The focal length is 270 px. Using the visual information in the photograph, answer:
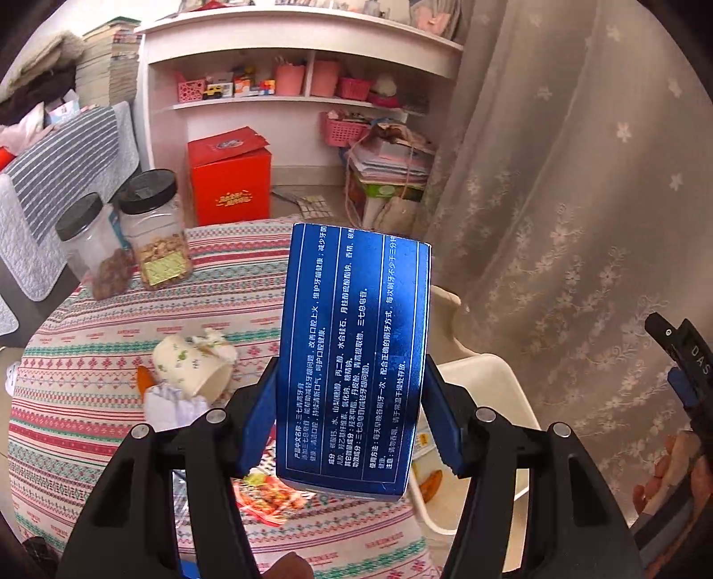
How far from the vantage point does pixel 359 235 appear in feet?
0.359

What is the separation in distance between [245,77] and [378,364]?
3.388 feet

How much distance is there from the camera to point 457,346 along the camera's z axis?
0.709 m

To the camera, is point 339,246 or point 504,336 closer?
point 339,246

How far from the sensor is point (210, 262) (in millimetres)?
415

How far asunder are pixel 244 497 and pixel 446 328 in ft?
2.264

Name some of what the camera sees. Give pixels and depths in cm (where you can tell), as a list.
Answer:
- tall blue box (356, 352): 10.4 cm
- sofa (54, 164)
- red box (230, 179): 72.8 cm
- red snack wrapper (266, 490): 16.4 cm
- crushed paper cup (197, 365): 25.0 cm
- patterned cloth (110, 356)

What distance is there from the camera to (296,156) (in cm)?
110.4

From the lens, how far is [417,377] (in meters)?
0.102

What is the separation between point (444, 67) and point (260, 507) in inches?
39.18

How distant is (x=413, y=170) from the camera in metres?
0.838

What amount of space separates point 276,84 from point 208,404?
99.7 centimetres

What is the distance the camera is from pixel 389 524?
0.210 meters

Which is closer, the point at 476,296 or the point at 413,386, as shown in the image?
the point at 413,386

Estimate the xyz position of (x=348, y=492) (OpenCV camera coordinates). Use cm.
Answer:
(-0.1, 8.4, 9.5)

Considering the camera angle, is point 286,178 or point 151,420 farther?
point 286,178

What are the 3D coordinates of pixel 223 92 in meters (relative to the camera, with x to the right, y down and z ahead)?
(-0.445, -0.704, 0.685)

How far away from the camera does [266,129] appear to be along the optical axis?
0.964 m
